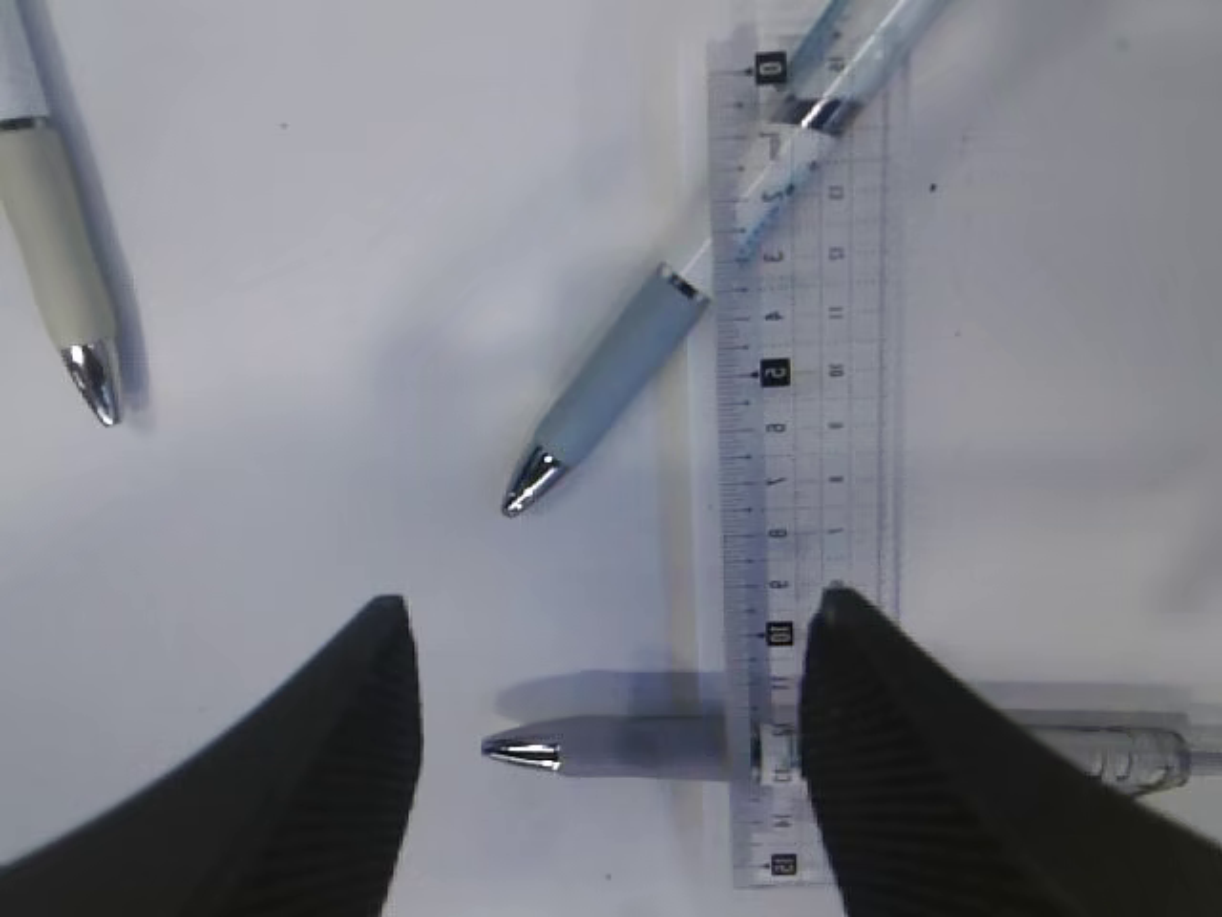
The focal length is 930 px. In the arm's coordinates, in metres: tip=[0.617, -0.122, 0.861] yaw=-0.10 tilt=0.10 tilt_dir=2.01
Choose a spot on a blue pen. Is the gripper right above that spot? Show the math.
Blue pen: pixel (623, 373)
Spot straight below the gripper: (617, 443)
Gap right in the picture ≈ 0.001 m
Gap up in the picture ≈ 0.017 m
Picture right, in the arm's axes = (cos(yaw), sin(yaw)) = (cos(-0.10), sin(-0.10)) = (0.995, -0.100)
Picture up, in the arm's axes = (-sin(yaw), cos(yaw)) = (0.100, 0.995)
Move = gap right × picture right + gap up × picture up = 0.001 × (0.995, -0.100) + 0.017 × (0.100, 0.995) = (0.003, 0.017) m
New position = tip + move = (0.617, -0.122) + (0.003, 0.017) = (0.620, -0.105) m
Distance to move = √(0.003² + 0.017²) = 0.017 m
Lined up (within 0.02 m)? 0.017 < 0.02, so yes
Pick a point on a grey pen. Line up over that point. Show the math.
Grey pen: pixel (642, 746)
Spot straight below the gripper: (617, 443)
Gap right in the picture ≈ 0.006 m
Gap up in the picture ≈ -0.059 m
Picture right, in the arm's axes = (cos(yaw), sin(yaw)) = (cos(-0.10), sin(-0.10)) = (0.995, -0.100)
Picture up, in the arm's axes = (-sin(yaw), cos(yaw)) = (0.100, 0.995)
Move = gap right × picture right + gap up × picture up = 0.006 × (0.995, -0.100) + (-0.059) × (0.100, 0.995) = (0.000, -0.059) m
New position = tip + move = (0.617, -0.122) + (0.000, -0.059) = (0.617, -0.181) m
Distance to move = √(0.000² + (-0.059)²) = 0.059 m
Lined up before the move (within 0.02 m)? 0.059 ≥ 0.02, so no
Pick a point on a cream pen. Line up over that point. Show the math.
Cream pen: pixel (56, 228)
Spot straight below the gripper: (617, 443)
Gap right in the picture ≈ -0.100 m
Gap up in the picture ≈ 0.041 m
Picture right, in the arm's axes = (cos(yaw), sin(yaw)) = (cos(-0.10), sin(-0.10)) = (0.995, -0.100)
Picture up, in the arm's axes = (-sin(yaw), cos(yaw)) = (0.100, 0.995)
Move = gap right × picture right + gap up × picture up = -0.100 × (0.995, -0.100) + 0.041 × (0.100, 0.995) = (-0.095, 0.051) m
New position = tip + move = (0.617, -0.122) + (-0.095, 0.051) = (0.522, -0.071) m
Distance to move = √((-0.095)² + 0.051²) = 0.108 m
Lined up before the move (within 0.02 m)? 0.108 ≥ 0.02, so no
